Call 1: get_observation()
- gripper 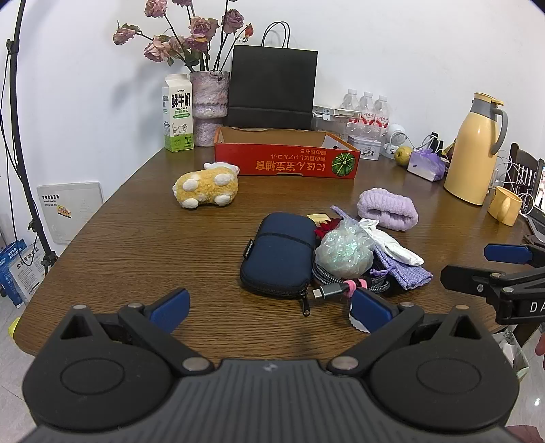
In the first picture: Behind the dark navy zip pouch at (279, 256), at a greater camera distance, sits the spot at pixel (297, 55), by 36 centimetres.
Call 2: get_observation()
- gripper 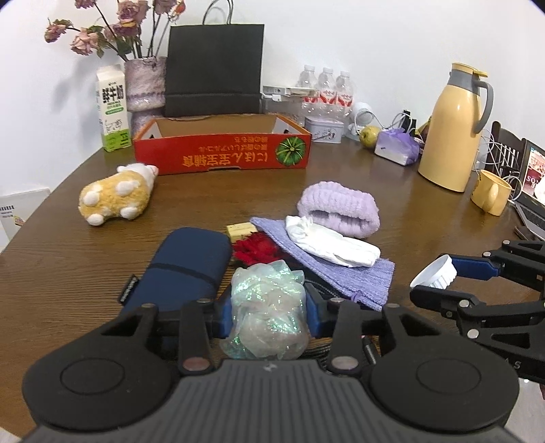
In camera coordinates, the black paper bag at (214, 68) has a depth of 56 centimetres.
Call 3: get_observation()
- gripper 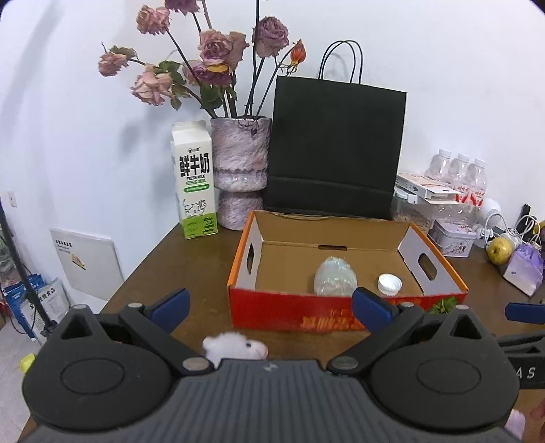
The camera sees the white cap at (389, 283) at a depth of 38 centimetres.
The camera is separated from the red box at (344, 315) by 29 centimetres.
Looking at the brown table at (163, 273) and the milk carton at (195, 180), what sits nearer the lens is the brown table.
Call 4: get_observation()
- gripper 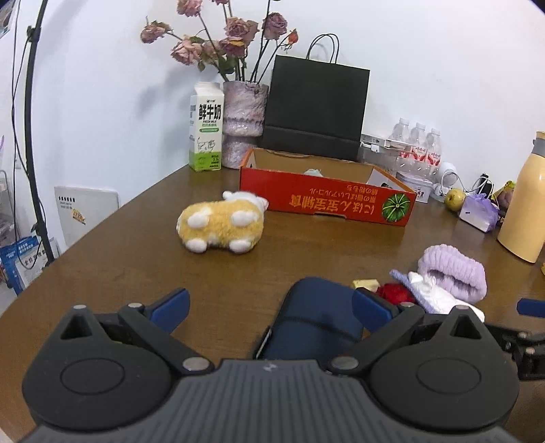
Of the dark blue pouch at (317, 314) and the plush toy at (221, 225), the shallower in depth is the dark blue pouch.
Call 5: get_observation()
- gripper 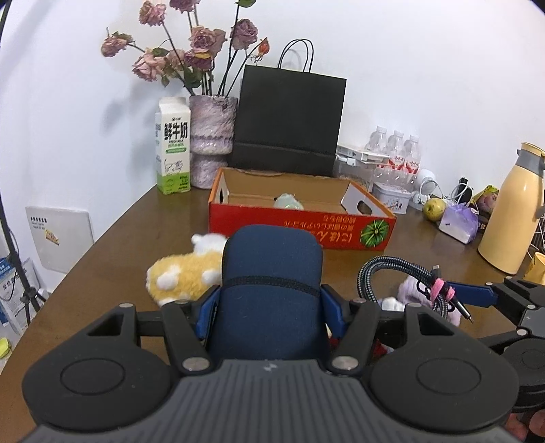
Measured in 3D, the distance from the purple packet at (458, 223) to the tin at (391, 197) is 20 centimetres.
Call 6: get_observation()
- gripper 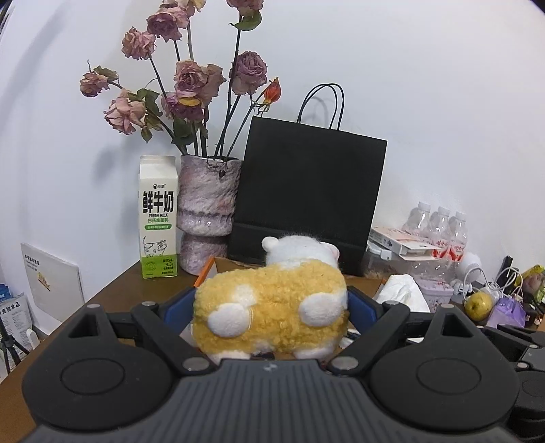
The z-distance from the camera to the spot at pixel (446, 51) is 42 centimetres.
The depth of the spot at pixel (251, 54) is 33 centimetres.
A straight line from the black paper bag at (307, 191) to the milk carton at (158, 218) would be 27 centimetres long.
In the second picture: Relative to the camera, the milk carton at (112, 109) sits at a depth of 51 centimetres.
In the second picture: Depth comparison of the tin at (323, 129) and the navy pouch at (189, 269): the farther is the tin.
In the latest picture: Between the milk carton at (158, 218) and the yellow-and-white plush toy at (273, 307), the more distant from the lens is the milk carton.
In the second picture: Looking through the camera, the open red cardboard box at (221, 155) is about 44 centimetres away.
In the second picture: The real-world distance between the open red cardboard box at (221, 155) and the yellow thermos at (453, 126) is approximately 51 centimetres.
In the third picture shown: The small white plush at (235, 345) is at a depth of 23 centimetres.
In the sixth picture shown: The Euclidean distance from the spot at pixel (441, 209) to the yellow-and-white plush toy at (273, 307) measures 57 centimetres.
